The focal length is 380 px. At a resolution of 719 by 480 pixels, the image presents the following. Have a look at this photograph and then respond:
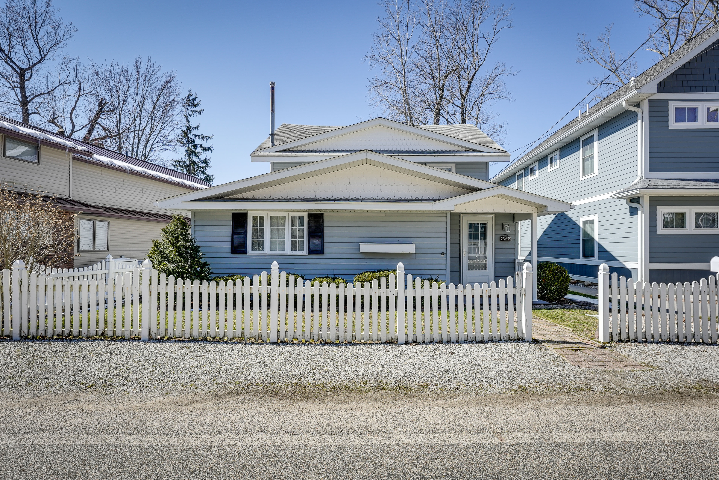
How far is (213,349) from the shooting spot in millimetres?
5746

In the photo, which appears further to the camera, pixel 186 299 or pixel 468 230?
pixel 468 230

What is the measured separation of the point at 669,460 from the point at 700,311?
473cm

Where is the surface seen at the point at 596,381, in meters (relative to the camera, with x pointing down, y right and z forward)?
(1.68, 2.81, 4.52)

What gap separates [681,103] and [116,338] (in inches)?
628

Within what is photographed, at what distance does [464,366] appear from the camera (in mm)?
5074

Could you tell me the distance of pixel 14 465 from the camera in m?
2.75

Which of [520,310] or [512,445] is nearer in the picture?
[512,445]

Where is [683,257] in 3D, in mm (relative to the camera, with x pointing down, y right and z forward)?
(523, 9668, 11406)

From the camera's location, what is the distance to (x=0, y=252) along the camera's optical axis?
8.19 meters

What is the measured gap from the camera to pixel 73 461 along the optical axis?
2.81 meters

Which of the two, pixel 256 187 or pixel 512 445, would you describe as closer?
pixel 512 445

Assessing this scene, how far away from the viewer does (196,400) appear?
13.2 feet

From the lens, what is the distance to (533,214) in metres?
11.1

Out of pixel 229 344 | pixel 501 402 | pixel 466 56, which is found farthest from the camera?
pixel 466 56

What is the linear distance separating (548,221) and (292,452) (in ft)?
60.4

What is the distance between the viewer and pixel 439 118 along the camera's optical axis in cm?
2650

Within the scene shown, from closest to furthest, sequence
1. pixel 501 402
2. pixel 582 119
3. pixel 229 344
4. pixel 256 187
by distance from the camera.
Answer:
pixel 501 402 < pixel 229 344 < pixel 256 187 < pixel 582 119

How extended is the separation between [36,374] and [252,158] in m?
10.9

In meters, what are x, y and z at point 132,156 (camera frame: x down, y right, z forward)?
(-6.80, -18.41, 30.98)

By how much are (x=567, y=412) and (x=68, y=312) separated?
290 inches

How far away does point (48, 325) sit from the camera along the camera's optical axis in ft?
20.6

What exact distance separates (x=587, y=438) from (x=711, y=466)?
2.54 ft
